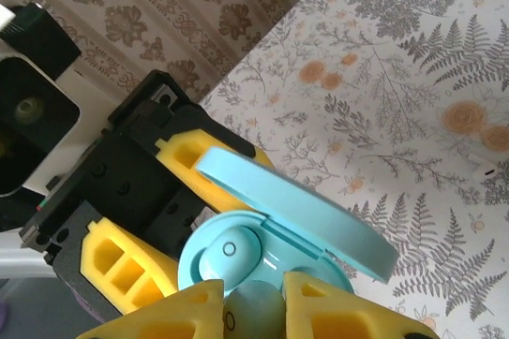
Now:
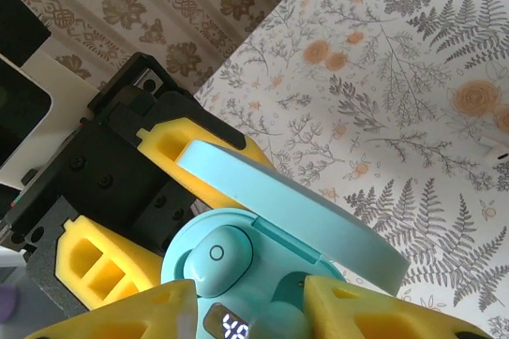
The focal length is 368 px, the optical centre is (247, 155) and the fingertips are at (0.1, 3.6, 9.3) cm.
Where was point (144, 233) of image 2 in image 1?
[157, 238]
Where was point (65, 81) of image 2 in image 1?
[89, 96]
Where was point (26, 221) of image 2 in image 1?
[51, 223]
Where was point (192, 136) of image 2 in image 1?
[207, 145]
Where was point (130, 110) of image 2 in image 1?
[149, 122]
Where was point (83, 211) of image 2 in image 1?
[105, 214]
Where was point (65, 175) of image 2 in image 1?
[87, 182]
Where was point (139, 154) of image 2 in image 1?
[156, 163]
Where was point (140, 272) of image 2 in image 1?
[158, 268]
